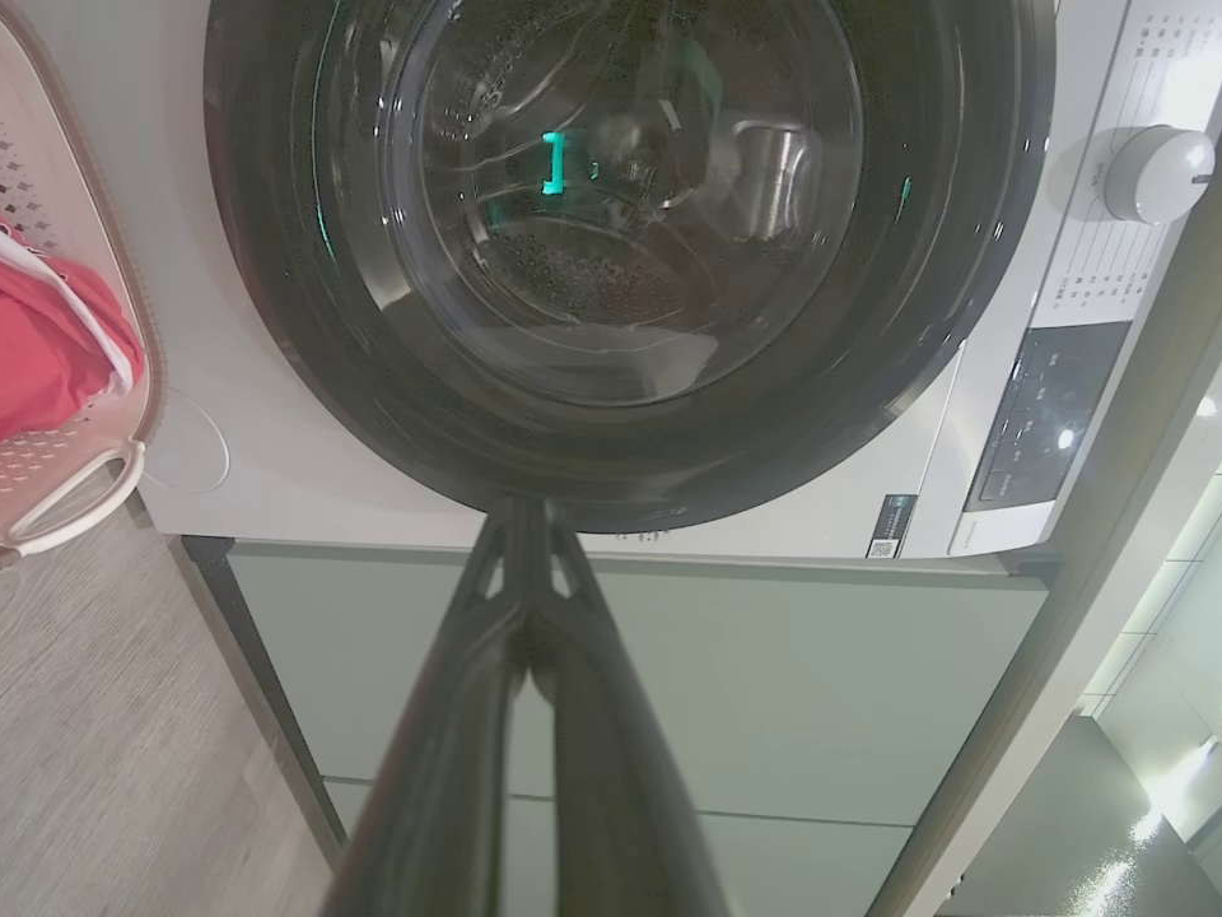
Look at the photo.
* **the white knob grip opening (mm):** 62
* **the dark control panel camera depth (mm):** 465
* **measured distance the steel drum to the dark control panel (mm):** 377
